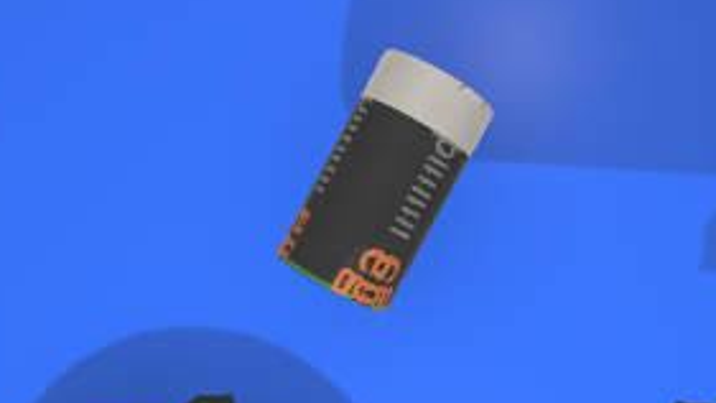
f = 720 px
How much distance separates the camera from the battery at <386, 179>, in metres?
0.18 metres

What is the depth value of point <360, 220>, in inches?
7 inches

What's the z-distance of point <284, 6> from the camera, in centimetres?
22 centimetres

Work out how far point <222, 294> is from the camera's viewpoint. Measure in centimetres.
22 centimetres

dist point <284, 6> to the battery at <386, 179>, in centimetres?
7 centimetres

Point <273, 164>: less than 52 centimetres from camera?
Yes

